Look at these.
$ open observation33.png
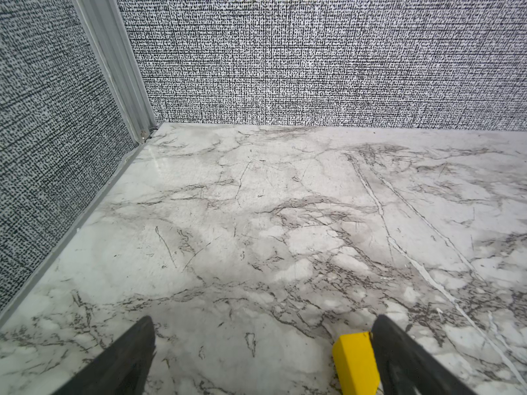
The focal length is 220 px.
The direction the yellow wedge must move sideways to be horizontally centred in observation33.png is left.
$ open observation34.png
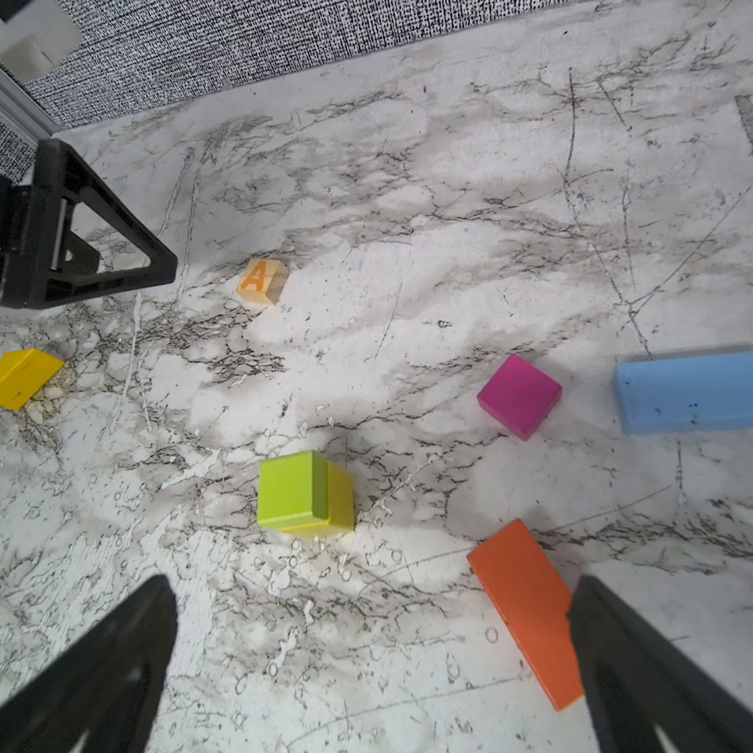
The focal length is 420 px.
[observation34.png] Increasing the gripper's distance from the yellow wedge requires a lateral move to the right.
